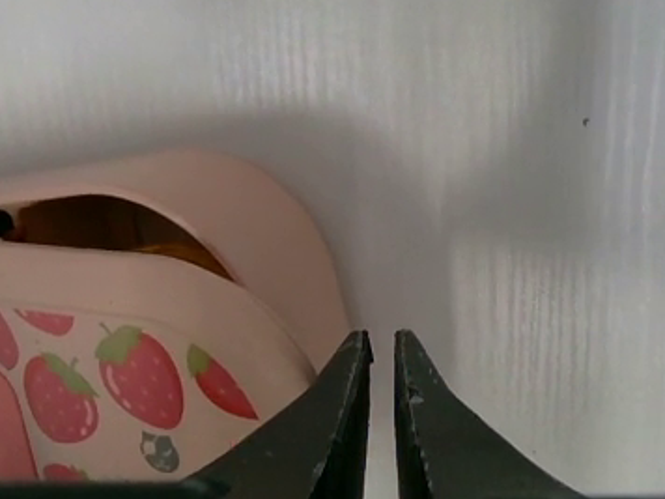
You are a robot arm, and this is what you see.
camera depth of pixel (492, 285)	18 centimetres.
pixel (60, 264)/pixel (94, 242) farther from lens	Pixel (94, 242).
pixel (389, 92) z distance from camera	17 centimetres.
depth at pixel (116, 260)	15 centimetres.
